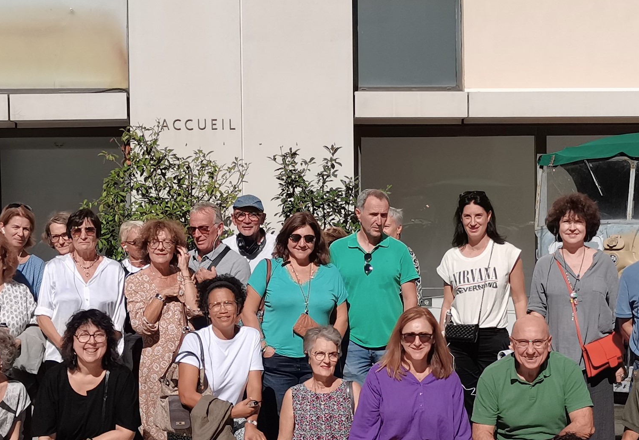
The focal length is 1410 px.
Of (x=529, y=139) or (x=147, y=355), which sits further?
(x=529, y=139)

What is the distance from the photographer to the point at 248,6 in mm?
13888

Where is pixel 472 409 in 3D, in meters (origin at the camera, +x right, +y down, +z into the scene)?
(0.89, 1.10, 8.27)

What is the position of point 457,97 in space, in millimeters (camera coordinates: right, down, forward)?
(1400, -1243, 14148)

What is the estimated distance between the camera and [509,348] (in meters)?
8.53

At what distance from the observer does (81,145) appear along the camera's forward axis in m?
14.7

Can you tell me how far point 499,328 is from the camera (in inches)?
343

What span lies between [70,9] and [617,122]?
5.74 meters

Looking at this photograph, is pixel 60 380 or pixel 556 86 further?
pixel 556 86

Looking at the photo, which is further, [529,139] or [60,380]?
[529,139]

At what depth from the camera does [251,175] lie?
545 inches

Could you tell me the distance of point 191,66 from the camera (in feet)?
45.6

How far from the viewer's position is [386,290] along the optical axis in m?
8.87

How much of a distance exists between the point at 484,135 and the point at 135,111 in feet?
11.8

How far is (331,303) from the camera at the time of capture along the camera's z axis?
342 inches

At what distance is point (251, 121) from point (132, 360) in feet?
19.4

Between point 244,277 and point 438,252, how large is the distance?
578 centimetres

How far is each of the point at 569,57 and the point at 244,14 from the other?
338 cm

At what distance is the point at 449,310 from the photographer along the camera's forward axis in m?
8.81

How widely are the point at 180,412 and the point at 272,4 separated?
6.49 meters

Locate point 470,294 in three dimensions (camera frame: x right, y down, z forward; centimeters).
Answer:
(94, 46, 871)
